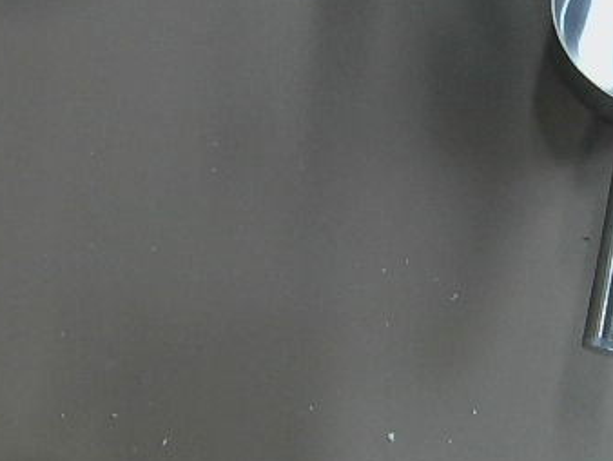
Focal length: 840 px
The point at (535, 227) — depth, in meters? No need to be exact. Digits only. 0.37
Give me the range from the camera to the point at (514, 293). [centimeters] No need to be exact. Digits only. 36
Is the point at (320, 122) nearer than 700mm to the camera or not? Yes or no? Yes.
